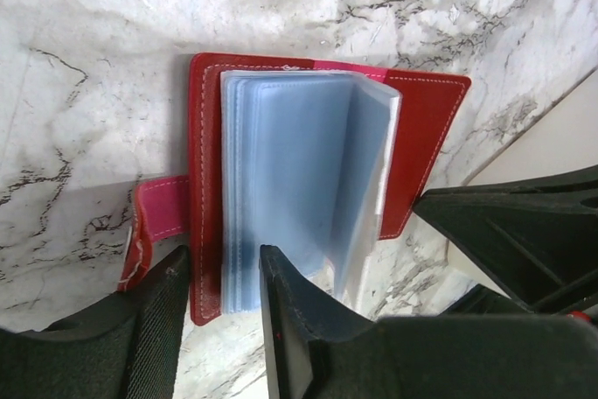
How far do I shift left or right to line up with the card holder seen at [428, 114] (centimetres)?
Right 10.2 cm
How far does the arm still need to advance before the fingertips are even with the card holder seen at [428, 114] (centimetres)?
~7.6 cm
